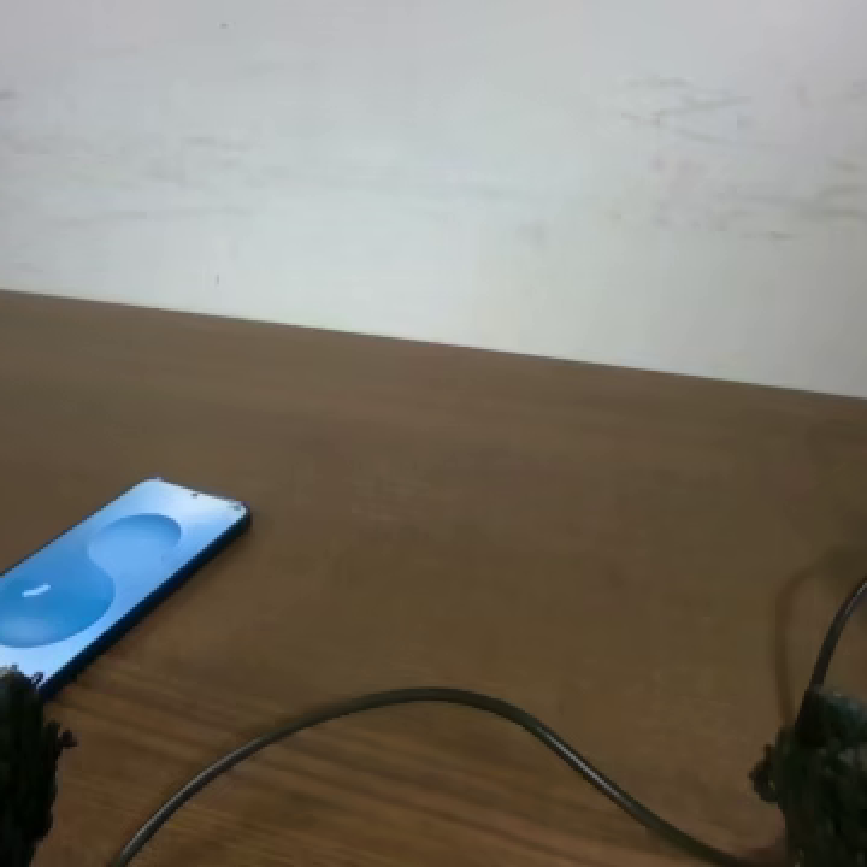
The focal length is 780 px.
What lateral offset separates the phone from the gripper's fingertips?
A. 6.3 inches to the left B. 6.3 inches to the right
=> A
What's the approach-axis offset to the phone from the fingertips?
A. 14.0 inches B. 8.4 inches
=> B
